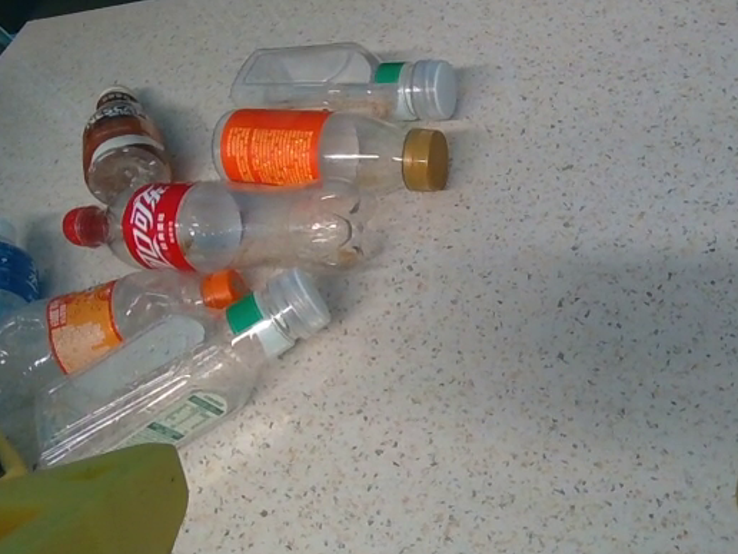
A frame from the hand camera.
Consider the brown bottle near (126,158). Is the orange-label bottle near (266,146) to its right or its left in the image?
right
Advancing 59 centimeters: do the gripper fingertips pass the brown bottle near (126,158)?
yes
